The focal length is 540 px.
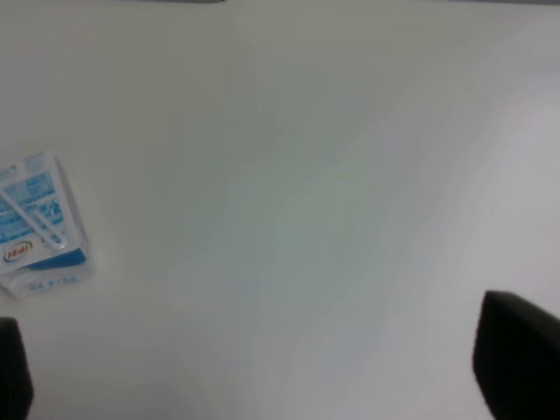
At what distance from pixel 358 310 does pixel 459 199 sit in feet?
0.452

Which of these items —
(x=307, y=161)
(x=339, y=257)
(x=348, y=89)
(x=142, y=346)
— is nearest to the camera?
(x=142, y=346)

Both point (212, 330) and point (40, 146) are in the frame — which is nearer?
point (212, 330)

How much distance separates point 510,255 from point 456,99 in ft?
0.573

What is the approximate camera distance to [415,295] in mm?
408

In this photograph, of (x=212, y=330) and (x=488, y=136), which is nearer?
(x=212, y=330)

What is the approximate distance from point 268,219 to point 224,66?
196mm

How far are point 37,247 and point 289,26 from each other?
35.3cm

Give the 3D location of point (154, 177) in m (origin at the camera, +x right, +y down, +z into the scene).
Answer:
(-0.115, -0.039, 0.475)

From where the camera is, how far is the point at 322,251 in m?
0.430

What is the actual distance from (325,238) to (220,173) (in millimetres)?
113

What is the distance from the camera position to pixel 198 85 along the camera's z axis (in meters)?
0.538

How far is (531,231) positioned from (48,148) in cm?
42.6

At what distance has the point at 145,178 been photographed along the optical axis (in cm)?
47.4

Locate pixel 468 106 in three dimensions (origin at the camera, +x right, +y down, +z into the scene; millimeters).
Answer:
(175, -110, 517)

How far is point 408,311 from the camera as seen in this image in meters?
0.401

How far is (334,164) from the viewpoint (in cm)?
48.0

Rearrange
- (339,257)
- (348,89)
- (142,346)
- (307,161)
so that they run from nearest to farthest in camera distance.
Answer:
(142,346), (339,257), (307,161), (348,89)

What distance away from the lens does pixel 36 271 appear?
1.292 ft

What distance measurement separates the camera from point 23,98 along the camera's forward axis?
1.741 feet

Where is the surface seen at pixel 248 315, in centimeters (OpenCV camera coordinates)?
(-2.7, 7.0, 40.1)

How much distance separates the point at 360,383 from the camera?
14.62 inches

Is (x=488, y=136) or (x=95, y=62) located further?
(x=95, y=62)
